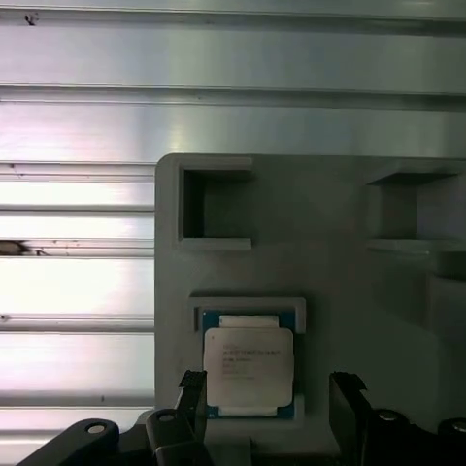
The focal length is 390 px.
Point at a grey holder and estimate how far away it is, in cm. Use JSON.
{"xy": [422, 199], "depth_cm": 19.0}
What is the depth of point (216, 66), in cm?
19.8
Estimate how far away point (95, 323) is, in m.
0.20
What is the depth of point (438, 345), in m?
0.20
